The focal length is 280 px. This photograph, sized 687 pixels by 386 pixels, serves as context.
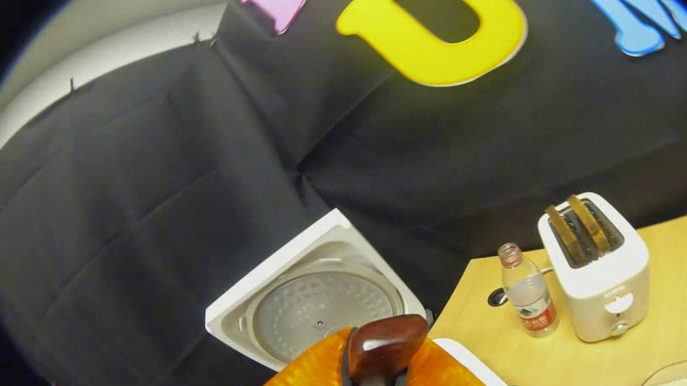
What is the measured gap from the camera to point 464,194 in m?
0.455

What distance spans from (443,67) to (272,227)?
2.063ft

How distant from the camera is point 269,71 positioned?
22.31 inches

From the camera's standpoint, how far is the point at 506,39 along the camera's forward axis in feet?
0.882

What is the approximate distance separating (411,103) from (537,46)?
0.242 m

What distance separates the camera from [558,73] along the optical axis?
0.243m

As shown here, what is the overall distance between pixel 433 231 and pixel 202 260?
0.745m

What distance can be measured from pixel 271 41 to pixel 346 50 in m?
0.207

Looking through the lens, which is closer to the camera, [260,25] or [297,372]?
[297,372]

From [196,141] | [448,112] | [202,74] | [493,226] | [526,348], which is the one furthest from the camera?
[196,141]

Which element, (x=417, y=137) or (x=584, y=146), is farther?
(x=417, y=137)

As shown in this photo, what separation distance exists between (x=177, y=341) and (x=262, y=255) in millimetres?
538

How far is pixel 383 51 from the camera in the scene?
1.329 ft

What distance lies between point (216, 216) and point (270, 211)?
0.216 metres

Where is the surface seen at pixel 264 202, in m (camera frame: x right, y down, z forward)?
(-0.221, 0.028, 0.732)

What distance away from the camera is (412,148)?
18.75 inches

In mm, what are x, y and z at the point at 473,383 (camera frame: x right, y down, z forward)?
(47, 81, 68)

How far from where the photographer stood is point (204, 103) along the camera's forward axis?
69.5 cm

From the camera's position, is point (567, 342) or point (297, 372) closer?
point (297, 372)

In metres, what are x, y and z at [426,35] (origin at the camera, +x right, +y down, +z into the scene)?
(0.121, -0.288, 0.344)

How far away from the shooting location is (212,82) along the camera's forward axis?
66.4 centimetres

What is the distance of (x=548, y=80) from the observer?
10.22 inches

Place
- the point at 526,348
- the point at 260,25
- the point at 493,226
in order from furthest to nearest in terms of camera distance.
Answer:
the point at 260,25, the point at 493,226, the point at 526,348
